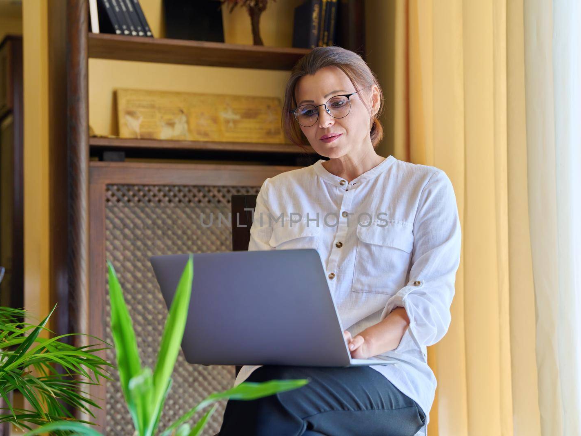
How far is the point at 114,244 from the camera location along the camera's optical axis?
264 centimetres

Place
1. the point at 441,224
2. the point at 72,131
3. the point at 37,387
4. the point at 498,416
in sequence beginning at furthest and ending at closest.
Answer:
the point at 72,131, the point at 498,416, the point at 441,224, the point at 37,387

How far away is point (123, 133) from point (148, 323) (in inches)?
31.1

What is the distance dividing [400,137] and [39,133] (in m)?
1.62

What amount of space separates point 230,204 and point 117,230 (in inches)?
18.4

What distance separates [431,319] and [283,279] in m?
0.44

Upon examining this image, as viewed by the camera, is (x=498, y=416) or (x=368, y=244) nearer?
(x=368, y=244)

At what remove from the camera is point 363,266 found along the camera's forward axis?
1543mm

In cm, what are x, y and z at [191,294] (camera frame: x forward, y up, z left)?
(116, -13, 17)

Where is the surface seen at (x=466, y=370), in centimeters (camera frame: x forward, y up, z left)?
(192, -44, -51)

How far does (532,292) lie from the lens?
5.30 ft

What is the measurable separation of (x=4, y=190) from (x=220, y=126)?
2.03 meters

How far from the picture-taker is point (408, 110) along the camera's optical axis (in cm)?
242

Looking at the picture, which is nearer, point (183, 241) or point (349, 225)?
point (349, 225)

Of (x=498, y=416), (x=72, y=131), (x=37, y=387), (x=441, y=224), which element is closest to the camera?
(x=37, y=387)

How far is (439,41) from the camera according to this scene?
210cm

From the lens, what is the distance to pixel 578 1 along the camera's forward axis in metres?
1.52

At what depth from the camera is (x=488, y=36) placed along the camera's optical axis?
189 centimetres

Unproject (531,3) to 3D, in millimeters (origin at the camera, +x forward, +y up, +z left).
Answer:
(1614, 520, -586)

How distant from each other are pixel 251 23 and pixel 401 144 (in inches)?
39.5

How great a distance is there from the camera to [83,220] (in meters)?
2.50

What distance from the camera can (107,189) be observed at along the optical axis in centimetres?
263

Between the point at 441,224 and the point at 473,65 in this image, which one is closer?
the point at 441,224
